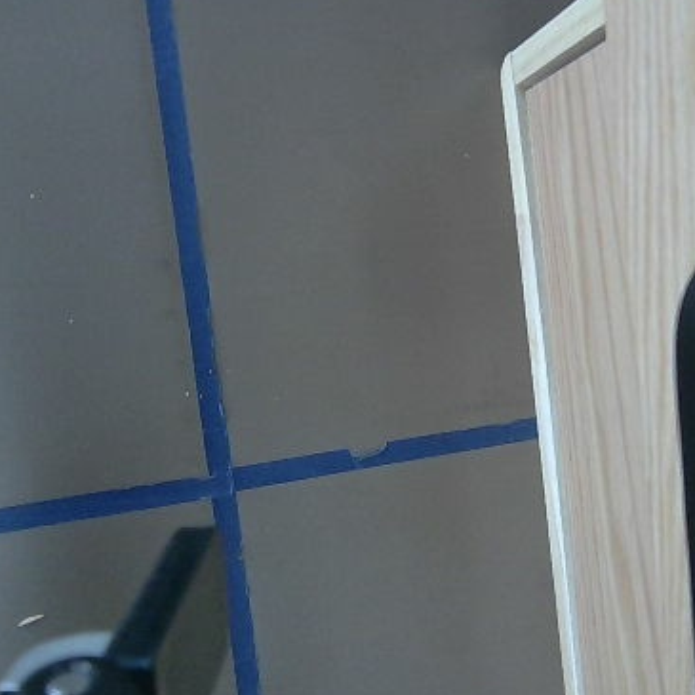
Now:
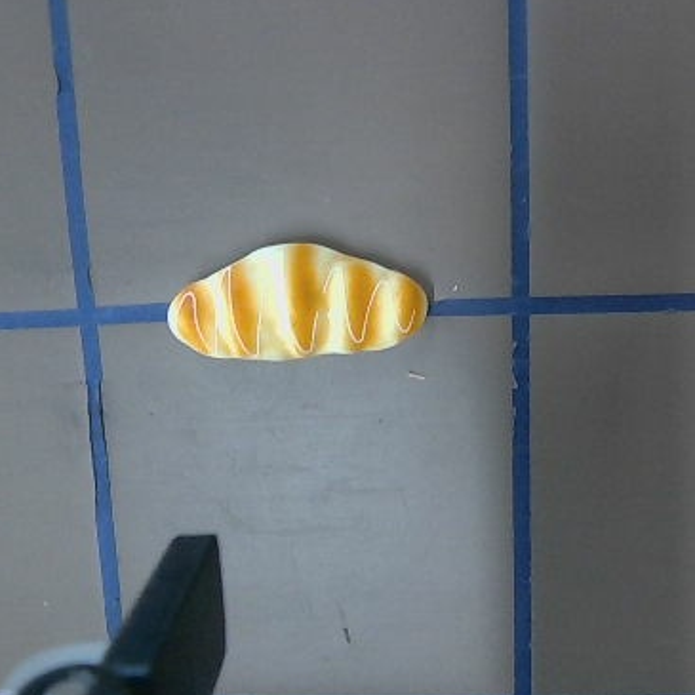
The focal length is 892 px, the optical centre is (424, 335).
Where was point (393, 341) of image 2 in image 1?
out of view
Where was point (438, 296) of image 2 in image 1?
out of view
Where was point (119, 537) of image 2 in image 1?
out of view
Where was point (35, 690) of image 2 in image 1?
on the gripper
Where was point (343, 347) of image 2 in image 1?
out of view
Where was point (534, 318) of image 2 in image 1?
out of view
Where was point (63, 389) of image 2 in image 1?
out of view
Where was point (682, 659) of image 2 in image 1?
out of view
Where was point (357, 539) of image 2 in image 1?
out of view
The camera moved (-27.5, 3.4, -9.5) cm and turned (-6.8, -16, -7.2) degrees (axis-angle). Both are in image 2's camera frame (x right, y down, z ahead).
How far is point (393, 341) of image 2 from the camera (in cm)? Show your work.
Same point in image 1: out of view, so can't triangulate
Estimated depth ~ 46.7 cm
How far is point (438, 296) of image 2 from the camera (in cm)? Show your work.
Same point in image 1: out of view, so can't triangulate
Estimated depth ~ 48.5 cm
